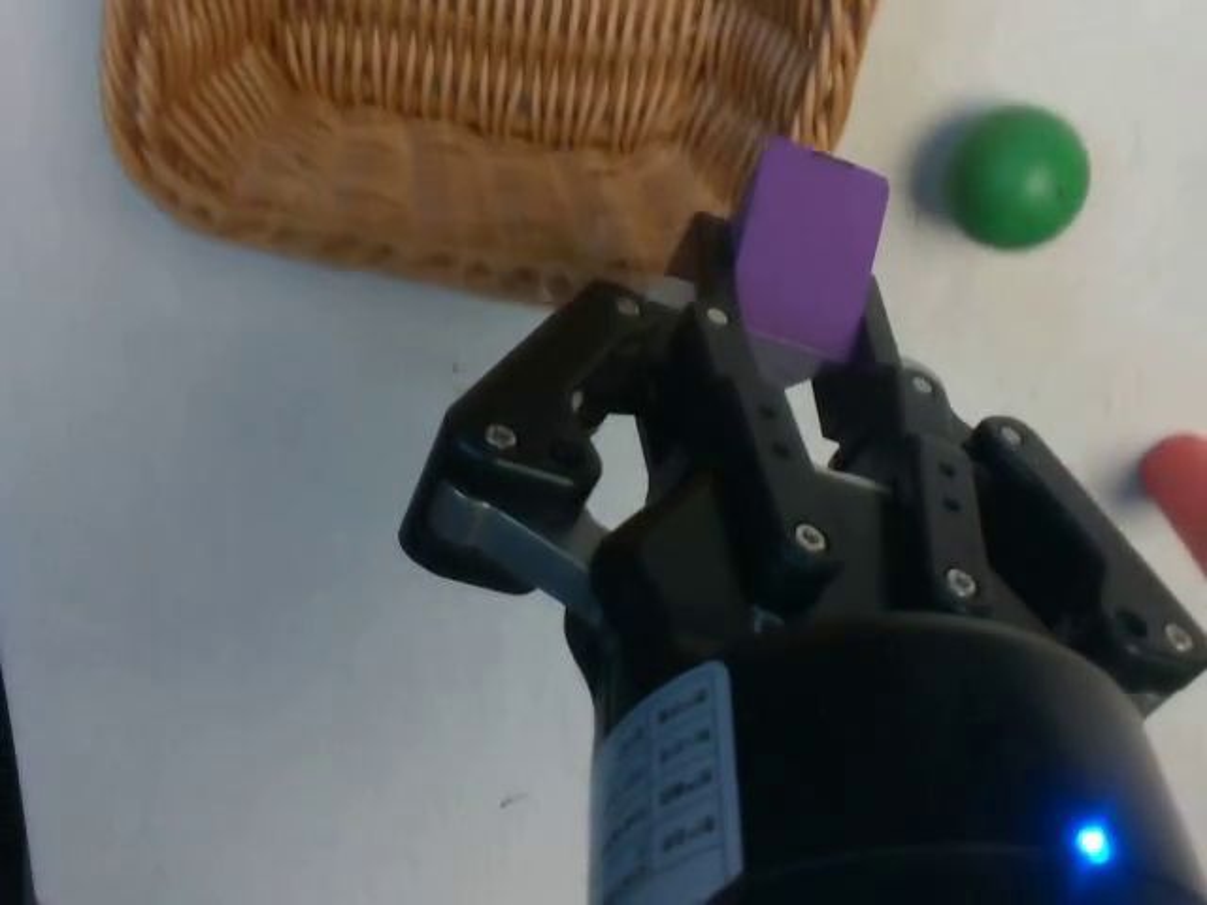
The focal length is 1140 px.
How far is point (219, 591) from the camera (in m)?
0.476
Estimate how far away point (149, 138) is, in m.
0.311
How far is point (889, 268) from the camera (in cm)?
39.9
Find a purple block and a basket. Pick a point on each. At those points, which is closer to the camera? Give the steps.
Purple block: pixel (811, 217), depth ≈ 22.0 cm
Basket: pixel (525, 149), depth ≈ 36.4 cm
Compare the depths: 22.0 < 36.4
Closer to the camera: purple block
